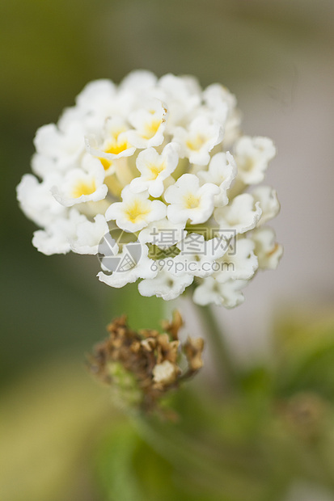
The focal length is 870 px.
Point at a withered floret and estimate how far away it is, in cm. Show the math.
Location: (145, 361)
Edge pixels: (90, 368), (201, 352)
Size in the image = √((201 − 90)² + (368 − 352)²) = 112 px
Physical size ≈ 1.3 cm
Distance from the camera = focal length × physical size / size in the image = 870 × 1.3 / 112 = 10.1 cm
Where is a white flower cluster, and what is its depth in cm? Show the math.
Location: (158, 185)
Edge pixels: (39, 132), (281, 248)
Size in the image = √((281 − 39)² + (248 − 132)²) = 268 px
Physical size ≈ 3.1 cm
Distance from the camera = focal length × physical size / size in the image = 870 × 3.1 / 268 = 10.1 cm
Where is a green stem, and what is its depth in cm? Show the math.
Location: (218, 348)
Edge pixels: (205, 306), (231, 389)
Size in the image = √((231 − 205)² + (389 − 306)²) = 87 px
Physical size ≈ 1.2 cm
Distance from the camera = focal length × physical size / size in the image = 870 × 1.2 / 87 = 12.0 cm
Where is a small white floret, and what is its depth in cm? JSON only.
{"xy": [135, 211], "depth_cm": 9.8}
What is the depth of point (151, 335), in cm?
10.1
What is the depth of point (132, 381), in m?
0.104
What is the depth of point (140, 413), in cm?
10.7
